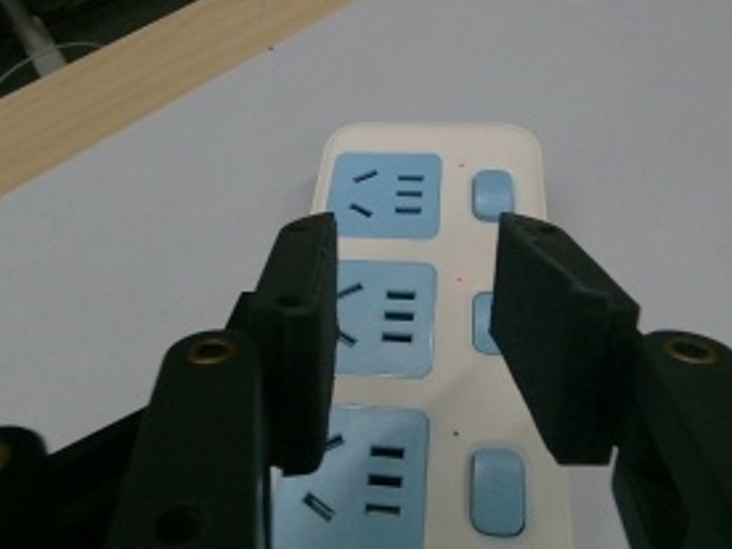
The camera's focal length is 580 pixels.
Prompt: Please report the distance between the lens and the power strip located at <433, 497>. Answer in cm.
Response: Around 12.8 cm

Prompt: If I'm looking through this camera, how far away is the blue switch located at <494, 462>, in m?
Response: Around 0.129 m

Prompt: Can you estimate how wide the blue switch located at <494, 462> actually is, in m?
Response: Around 0.012 m

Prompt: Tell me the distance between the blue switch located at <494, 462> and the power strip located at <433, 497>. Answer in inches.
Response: Around 0.6 in

